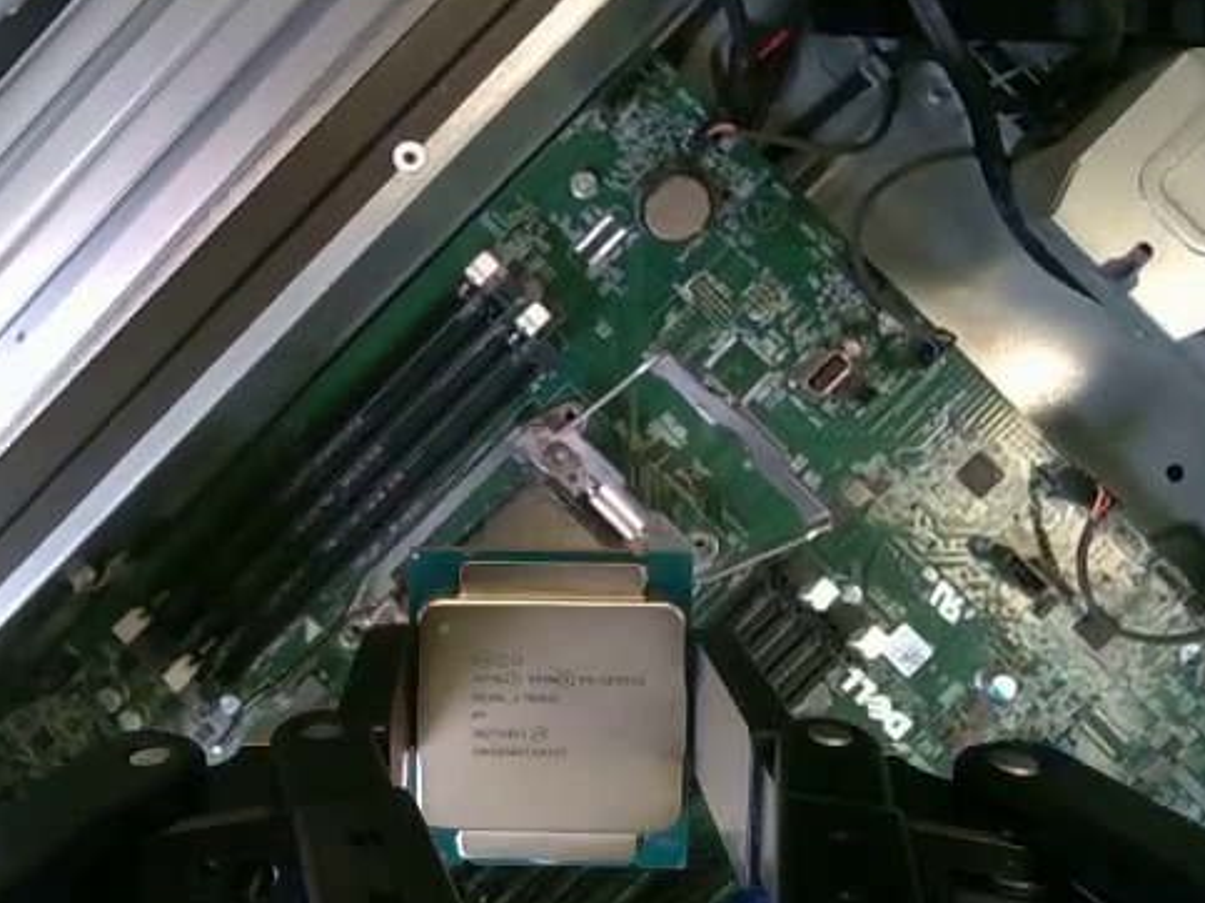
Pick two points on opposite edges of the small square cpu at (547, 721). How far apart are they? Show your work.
Real span: about 4.3 cm
Edge pixels: (546, 862), (550, 558)
Span in pixels = sqrt((550 - 546)^2 + (862 - 558)^2) = 304 px
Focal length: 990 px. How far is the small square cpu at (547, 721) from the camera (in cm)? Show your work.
Depth = focal length * real span / span in pixels = 990 * 4.3 / 304 = 14.0 cm
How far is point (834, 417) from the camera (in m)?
0.293
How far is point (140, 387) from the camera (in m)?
0.148
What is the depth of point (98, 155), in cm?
32.5
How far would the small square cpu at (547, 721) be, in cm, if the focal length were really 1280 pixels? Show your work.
Depth = focal length * real span / span in pixels = 1280 * 4.3 / 304 = 18.1 cm
